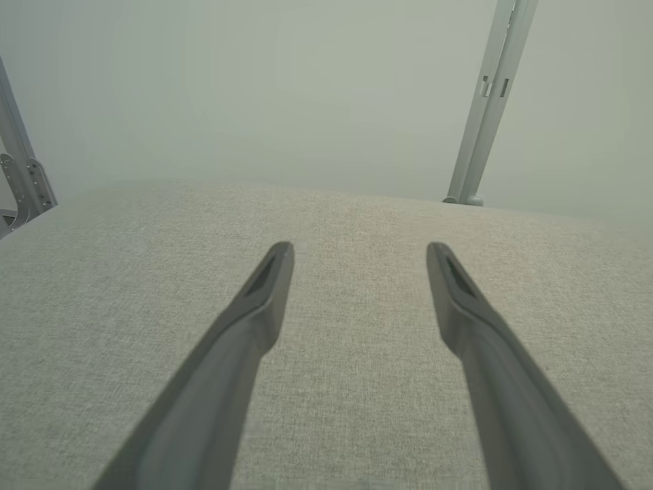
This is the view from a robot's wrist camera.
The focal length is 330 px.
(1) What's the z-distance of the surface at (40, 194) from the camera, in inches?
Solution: 29.1 inches.
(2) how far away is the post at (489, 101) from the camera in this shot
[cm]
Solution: 58.0 centimeters.
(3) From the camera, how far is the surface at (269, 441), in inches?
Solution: 6.9 inches.
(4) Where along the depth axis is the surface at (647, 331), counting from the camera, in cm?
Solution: 24.0 centimeters.
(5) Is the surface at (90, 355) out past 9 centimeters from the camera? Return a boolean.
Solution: True
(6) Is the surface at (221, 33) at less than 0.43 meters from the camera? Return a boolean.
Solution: False
